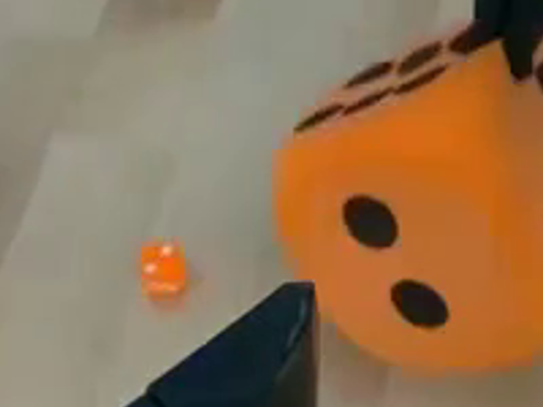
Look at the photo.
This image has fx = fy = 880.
Along the camera's viewing axis, the surface at <150, 373> is 30 cm out.
Depth-wise, the surface at <115, 223> exceeds the surface at <519, 14> by 10 cm.
Of the surface at <528, 23> and the surface at <370, 33>, the more distant from the viewpoint is the surface at <370, 33>.
